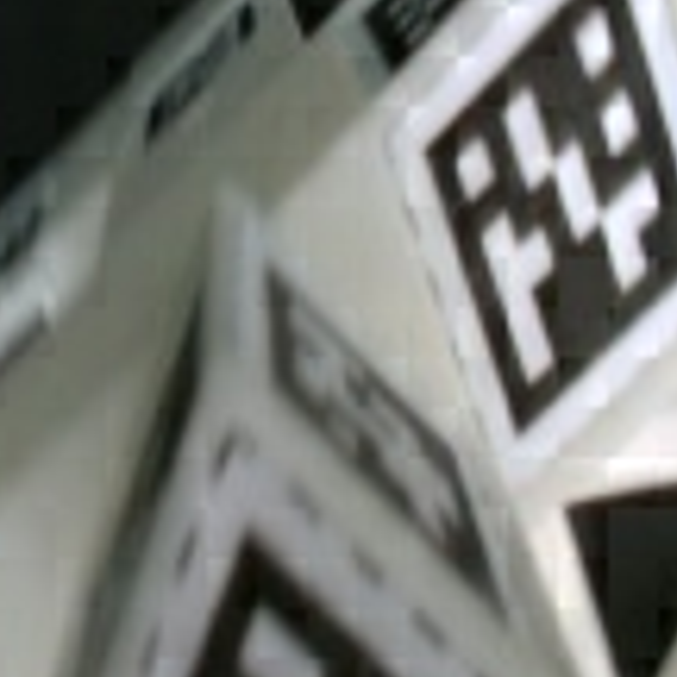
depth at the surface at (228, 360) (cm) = 6.7
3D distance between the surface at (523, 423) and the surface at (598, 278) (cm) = 1.1
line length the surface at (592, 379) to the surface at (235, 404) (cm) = 5.0
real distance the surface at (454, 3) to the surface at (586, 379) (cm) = 2.5
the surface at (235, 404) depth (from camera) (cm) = 6.6
